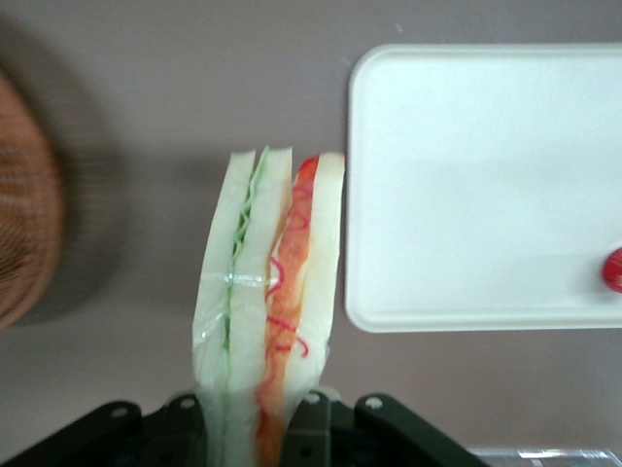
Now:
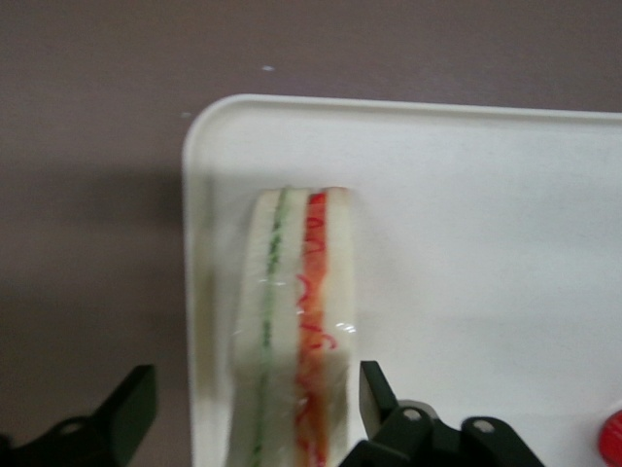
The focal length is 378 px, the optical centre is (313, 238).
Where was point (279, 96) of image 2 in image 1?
[409, 47]
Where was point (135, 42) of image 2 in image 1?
[319, 14]
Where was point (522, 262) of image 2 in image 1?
[559, 151]
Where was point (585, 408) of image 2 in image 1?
[594, 248]
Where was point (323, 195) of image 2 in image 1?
moved
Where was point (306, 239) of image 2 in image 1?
moved
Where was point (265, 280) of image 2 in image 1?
moved
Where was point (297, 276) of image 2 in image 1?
moved
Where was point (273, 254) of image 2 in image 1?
moved
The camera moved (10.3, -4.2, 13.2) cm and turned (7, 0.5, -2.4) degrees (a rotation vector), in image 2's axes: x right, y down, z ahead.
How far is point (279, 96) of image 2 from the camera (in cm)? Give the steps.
Match in image 1: (409, 47)
Lens distortion: small
Corrected for the turn = (409, 47) rotated by (-7, -0.5, 2.4) degrees = (407, 106)
Shift in x = 407 - 279 = 128 px
Pixels from centre = 407 - 313 = 94 px
Depth = (focal length * move right - pixels from centre * move ahead) / shift = (378 * 10.3 - 94 * 13.2) / 128 = (3893.4 - 1240.8) / 128 = 2652.6 / 128 = 20.7 cm
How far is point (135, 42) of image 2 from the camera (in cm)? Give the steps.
Match in image 1: (319, 14)
Lens distortion: small
Corrected for the turn = (319, 14) rotated by (-7, -0.5, 2.4) degrees = (323, 73)
Shift in x = 323 - 135 = 188 px
Pixels from centre = 323 - 313 = 10 px
Depth = (focal length * move right - pixels from centre * move ahead) / shift = (378 * 10.3 - 10 * 13.2) / 188 = (3893.4 - 132) / 188 = 3761.4 / 188 = 20.0 cm
